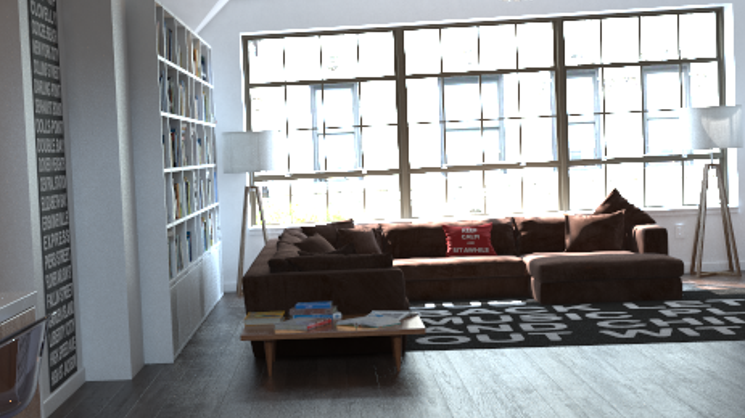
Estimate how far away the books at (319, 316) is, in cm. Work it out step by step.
Opposite edges: (290, 316), (341, 315)
Real size ≈ 32.8 cm
Apparent size = √((341 - 290)² + (316 - 315)²) = 51 px
Focal length ≈ 1430 px
Distance from the camera = focal length × real size / apparent size = 1430 × 32.8 / 51 = 919.7 cm
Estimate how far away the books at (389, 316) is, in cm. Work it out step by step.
Opposite edges: (368, 316), (416, 315)
Real size ≈ 30.5 cm
Apparent size = √((416 - 368)² + (316 - 315)²) = 48 px
Distance from the camera = focal length × real size / apparent size = 1430 × 30.5 / 48 = 908.6 cm
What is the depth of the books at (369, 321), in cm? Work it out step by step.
Opposite edges: (339, 320), (400, 320)
Real size ≈ 37.3 cm
Apparent size = 400 - 339 = 61 px
Distance from the camera = focal length × real size / apparent size = 1430 × 37.3 / 61 = 874.4 cm
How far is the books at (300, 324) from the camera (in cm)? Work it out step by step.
Opposite edges: (274, 325), (333, 322)
Real size ≈ 36.9 cm
Apparent size = √((333 - 274)² + (325 - 322)²) = 59 px
Distance from the camera = focal length × real size / apparent size = 1430 × 36.9 / 59 = 894.4 cm
